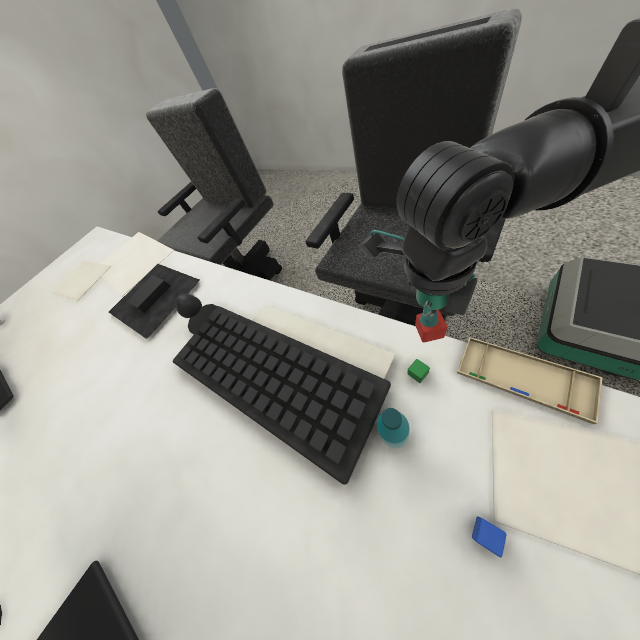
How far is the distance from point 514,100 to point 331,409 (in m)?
2.31

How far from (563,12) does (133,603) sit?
279.2 centimetres

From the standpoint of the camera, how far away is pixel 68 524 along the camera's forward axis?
590 millimetres

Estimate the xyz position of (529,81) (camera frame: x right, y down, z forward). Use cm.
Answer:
(128.6, -146.4, 150.2)

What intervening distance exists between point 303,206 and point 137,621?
104.45 inches

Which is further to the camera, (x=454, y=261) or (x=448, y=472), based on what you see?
(x=448, y=472)

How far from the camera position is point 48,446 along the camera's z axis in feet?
2.40

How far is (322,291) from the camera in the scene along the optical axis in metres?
1.80

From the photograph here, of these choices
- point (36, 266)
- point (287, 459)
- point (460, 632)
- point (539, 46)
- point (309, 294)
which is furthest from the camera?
point (36, 266)

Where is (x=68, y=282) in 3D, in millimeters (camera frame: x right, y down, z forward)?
(-1296, -193, 1261)

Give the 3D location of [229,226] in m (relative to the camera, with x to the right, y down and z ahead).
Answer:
(-0.537, -0.554, 1.451)

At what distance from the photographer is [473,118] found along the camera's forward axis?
77.9 centimetres

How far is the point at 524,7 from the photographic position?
51.48 inches

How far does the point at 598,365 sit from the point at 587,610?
111.5 cm

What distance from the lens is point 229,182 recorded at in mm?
1475

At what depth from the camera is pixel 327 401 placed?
54.2 centimetres

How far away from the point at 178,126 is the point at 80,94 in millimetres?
1228

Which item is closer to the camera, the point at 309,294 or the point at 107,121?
the point at 309,294

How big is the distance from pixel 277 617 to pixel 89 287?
1440 mm

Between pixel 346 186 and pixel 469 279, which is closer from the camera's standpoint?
pixel 469 279

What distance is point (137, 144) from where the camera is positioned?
2.11m

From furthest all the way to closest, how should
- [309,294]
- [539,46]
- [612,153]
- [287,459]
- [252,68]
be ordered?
1. [252,68]
2. [539,46]
3. [309,294]
4. [287,459]
5. [612,153]

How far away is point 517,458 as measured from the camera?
430 millimetres
